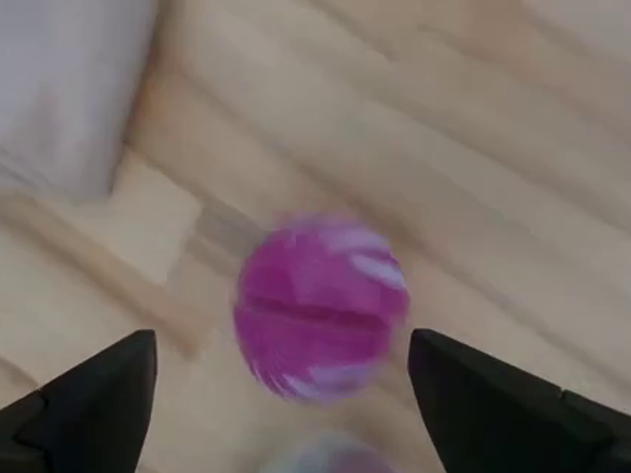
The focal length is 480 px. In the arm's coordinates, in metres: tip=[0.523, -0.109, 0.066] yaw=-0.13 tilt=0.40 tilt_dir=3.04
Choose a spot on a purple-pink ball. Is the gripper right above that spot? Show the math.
Purple-pink ball: pixel (321, 306)
Spot straight below the gripper: (312, 319)
Offset right in the picture: about 0.002 m
Offset up in the picture: about 0.003 m
Picture right, in the arm's axes = (cos(yaw), sin(yaw)) = (cos(-0.13), sin(-0.13)) = (0.992, -0.130)
Picture up, in the arm's axes = (-sin(yaw), cos(yaw)) = (0.130, 0.992)
Move = offset right * picture right + offset up * picture up = 0.002 * (0.992, -0.130) + 0.003 * (0.130, 0.992) = (0.002, 0.003) m
Goal = tip + move = (0.523, -0.109) + (0.002, 0.003) = (0.525, -0.106) m
Distance to move = sqrt(0.002^2 + 0.003^2) = 0.004 m
Lined up (within 0.02 m)? 0.004 < 0.02, so yes
